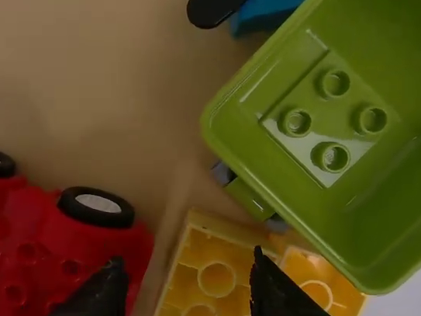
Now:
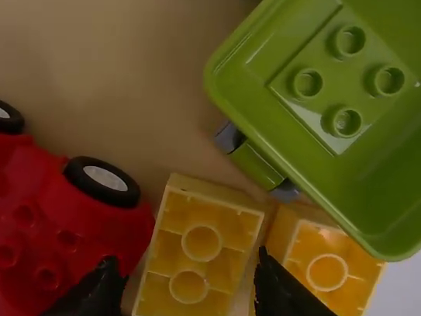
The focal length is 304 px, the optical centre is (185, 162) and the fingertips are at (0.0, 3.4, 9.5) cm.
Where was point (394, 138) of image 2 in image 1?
[379, 173]
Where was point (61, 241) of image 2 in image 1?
[65, 272]
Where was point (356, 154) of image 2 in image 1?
[343, 187]
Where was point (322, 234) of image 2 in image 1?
[309, 261]
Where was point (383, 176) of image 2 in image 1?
[369, 210]
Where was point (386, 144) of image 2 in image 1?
[372, 179]
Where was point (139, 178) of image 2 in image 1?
[135, 202]
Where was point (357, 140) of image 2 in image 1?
[345, 174]
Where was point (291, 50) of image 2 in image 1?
[282, 90]
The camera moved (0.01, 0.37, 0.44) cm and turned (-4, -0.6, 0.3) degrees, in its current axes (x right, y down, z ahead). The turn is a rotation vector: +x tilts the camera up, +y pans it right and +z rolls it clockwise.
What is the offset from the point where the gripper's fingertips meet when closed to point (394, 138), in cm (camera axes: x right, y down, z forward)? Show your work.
In image 1: (379, 173)
Lens distortion: small
With the camera's turn undone = (379, 173) rotated by (4, 0.6, -0.3) degrees = (384, 151)
Parallax in y = 151 - 138 = 13 px
Pixels from centre = 151 - 162 = -11 px
Depth = (focal length * move down - pixels from centre * move ahead) / parallax = (304 * 0.37 - (-11) * 0.44) / 13 = (112.48 - (-4.84)) / 13 = 117.32 / 13 = 9.0 cm
Right of the camera = (x - centre x) * depth / focal length = (394 - 185) * 9.0 / 304 = 6.2 cm
Down from the camera = (y - centre y) * depth / focal length = (138 - 162) * 9.0 / 304 = -0.7 cm
From the fingertips = (right, down, depth) - fingertips = (6.2, -0.7, 9.0) - (0.0, 3.4, 9.5) = (6.2, -4.1, -0.5) cm
Would closing now pinch that exact spot? no
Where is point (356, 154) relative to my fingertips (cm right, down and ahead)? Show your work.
In image 1: (343, 187)
Lens distortion: small
With the camera's turn undone = (343, 187) rotated by (4, 0.6, -0.3) degrees = (347, 165)
Parallax in y = 165 - 154 = 11 px
Pixels from centre = 165 - 162 = 3 px
Depth = (focal length * move down - pixels from centre * move ahead) / parallax = (304 * 0.37 - 3 * 0.44) / 11 = (112.48 - 1.32) / 11 = 111.16 / 11 = 10.1 cm
Right of the camera = (x - centre x) * depth / focal length = (356 - 185) * 10.1 / 304 = 5.7 cm
Down from the camera = (y - centre y) * depth / focal length = (154 - 162) * 10.1 / 304 = -0.3 cm
From the fingertips = (right, down, depth) - fingertips = (5.7, -0.3, 10.1) - (0.0, 3.4, 9.5) = (5.7, -3.7, 0.6) cm
Would closing now pinch that exact spot? no
